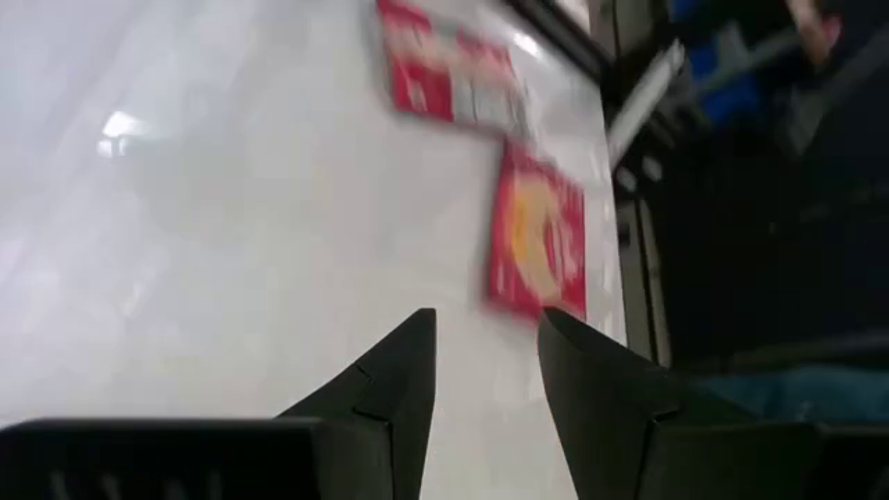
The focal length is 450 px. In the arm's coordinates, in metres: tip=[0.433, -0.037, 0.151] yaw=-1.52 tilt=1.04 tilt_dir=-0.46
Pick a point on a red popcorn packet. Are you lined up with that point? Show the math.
Red popcorn packet: pixel (454, 82)
Going straight down, the gripper lands at: (268, 411)
Error right in the picture ~ 0.087 m
Error up in the picture ~ 0.257 m
Picture right, in the arm's axes = (cos(yaw), sin(yaw)) = (cos(-1.52), sin(-1.52)) = (0.051, -0.999)
Picture up, in the arm's axes = (-sin(yaw), cos(yaw)) = (0.999, 0.051)
Move = error right * picture right + error up * picture up = 0.087 * (0.051, -0.999) + 0.257 * (0.999, 0.051) = (0.261, -0.074) m
New position = tip + move = (0.433, -0.037) + (0.261, -0.074) = (0.694, -0.111) m
Length of the move = sqrt(0.261**2 + (-0.074)**2) = 0.271 m
Lined up (within 0.02 m)? 0.271 >= 0.02, so no
